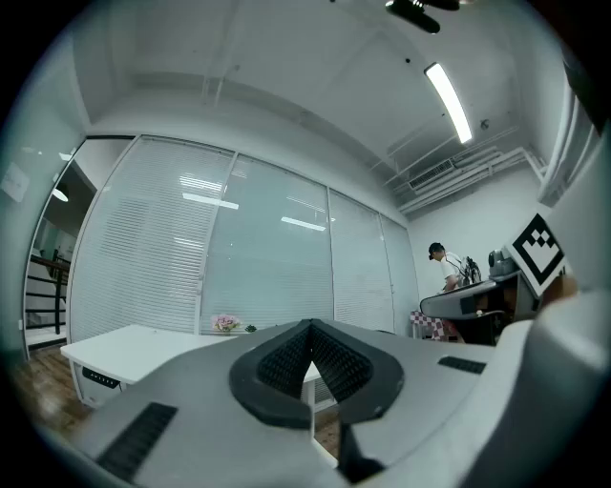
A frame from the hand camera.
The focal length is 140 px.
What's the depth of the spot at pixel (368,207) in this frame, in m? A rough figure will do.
Roughly 2.06 m

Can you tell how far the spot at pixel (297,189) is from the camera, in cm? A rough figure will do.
Roughly 147 cm

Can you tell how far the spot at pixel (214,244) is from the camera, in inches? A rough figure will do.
Roughly 37 in

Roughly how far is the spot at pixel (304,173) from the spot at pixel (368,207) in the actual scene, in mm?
Roughly 1135 mm

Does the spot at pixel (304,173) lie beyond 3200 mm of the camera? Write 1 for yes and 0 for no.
0

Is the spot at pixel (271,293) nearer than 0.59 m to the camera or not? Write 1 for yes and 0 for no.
0

